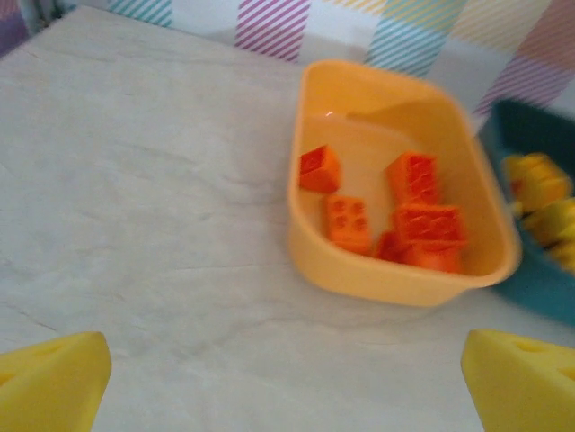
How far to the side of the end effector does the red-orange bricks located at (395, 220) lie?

right by 3.4in

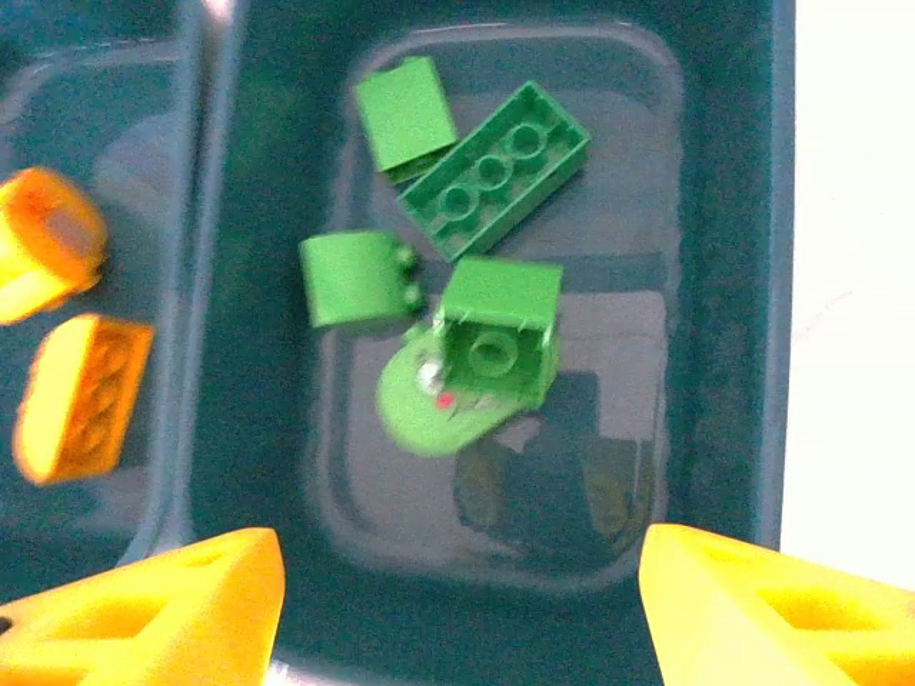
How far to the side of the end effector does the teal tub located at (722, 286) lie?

right by 3.2in

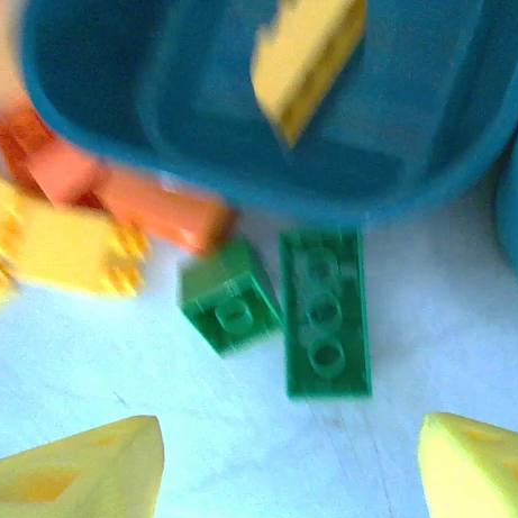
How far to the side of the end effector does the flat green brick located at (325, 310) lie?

right by 0.6in

